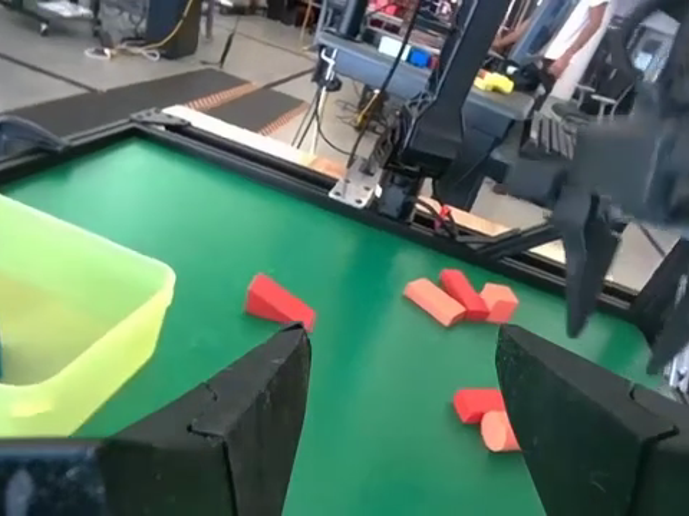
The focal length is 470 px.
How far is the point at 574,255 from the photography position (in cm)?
27.5

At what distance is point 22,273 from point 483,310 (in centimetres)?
41.4

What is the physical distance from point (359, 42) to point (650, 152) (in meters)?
0.923

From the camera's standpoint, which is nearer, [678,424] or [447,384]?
[678,424]

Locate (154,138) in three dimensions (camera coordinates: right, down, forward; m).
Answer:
(-0.256, -0.162, 0.638)

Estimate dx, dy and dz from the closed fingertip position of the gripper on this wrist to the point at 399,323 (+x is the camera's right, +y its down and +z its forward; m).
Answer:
(0.040, 0.044, 0.345)

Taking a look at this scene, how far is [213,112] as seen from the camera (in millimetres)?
3176

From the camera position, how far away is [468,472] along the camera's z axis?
12.95 inches

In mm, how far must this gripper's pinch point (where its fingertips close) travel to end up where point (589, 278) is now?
219

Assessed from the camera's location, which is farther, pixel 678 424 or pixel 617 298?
pixel 617 298

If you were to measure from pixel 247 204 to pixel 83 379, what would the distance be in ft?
1.114

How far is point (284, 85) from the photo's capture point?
4.102 meters

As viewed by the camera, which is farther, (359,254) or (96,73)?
(96,73)

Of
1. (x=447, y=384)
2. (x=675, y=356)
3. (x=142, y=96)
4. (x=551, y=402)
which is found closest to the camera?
(x=551, y=402)

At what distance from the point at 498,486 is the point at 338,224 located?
1.172 feet

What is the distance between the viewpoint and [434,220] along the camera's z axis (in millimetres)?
635

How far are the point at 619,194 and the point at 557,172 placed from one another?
0.082 meters

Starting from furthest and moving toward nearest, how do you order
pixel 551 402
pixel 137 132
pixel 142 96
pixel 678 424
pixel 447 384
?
pixel 142 96
pixel 137 132
pixel 447 384
pixel 551 402
pixel 678 424

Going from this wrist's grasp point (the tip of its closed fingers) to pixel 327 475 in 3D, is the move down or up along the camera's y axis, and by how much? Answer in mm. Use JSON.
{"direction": "down", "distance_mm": 120}

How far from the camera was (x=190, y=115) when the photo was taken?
0.749 m

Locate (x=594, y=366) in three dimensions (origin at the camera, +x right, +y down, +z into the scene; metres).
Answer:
(0.044, 0.019, 0.080)

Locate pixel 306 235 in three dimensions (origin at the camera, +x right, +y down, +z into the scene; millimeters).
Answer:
(-44, -26, 548)

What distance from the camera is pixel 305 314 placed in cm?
40.9

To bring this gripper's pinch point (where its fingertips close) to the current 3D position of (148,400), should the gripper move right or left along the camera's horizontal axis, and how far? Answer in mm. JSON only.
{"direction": "left", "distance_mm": 144}

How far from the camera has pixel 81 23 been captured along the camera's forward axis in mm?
3837

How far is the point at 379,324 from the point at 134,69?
3.743 m

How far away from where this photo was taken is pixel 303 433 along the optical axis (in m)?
0.321
